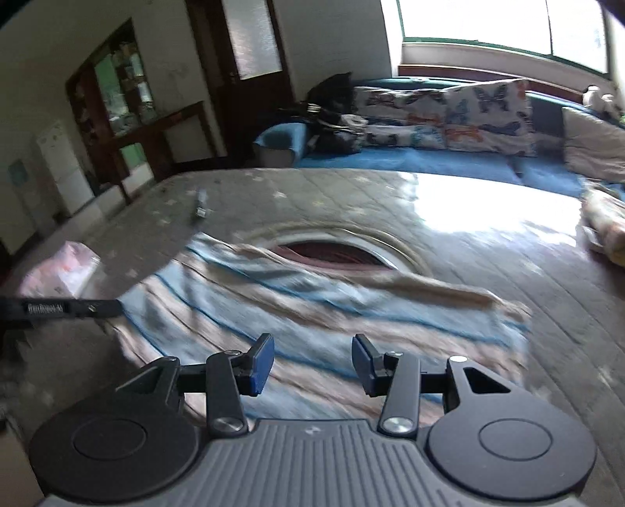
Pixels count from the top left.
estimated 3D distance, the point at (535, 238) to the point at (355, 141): 1.30 meters
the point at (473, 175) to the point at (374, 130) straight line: 0.66 meters
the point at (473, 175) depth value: 1.11 meters
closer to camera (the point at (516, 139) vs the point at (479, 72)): the point at (516, 139)
